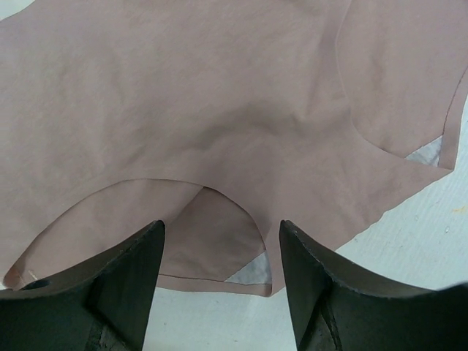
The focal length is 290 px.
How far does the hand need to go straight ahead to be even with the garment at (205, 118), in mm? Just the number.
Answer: 47
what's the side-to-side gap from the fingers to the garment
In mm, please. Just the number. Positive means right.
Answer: -9
